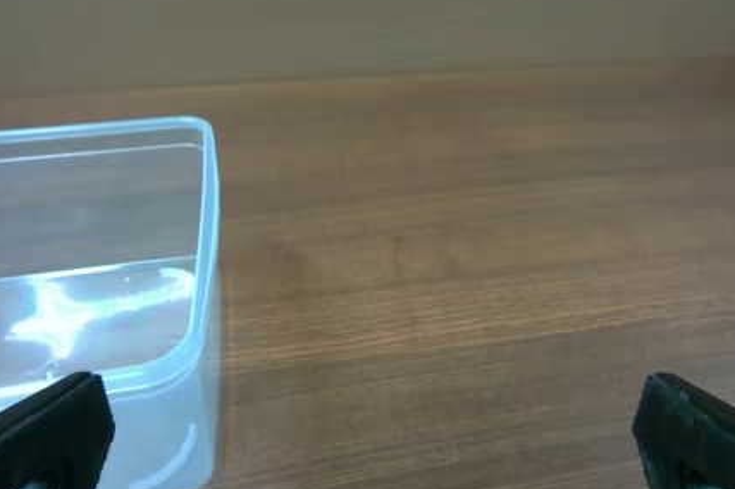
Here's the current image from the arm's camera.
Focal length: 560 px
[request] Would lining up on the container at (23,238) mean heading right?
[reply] no
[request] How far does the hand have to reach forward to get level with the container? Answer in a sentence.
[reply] It's 23.6 centimeters.
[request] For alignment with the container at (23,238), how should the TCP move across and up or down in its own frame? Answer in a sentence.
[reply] The gripper should go 22.7 centimeters to the left and 10.4 centimeters down.
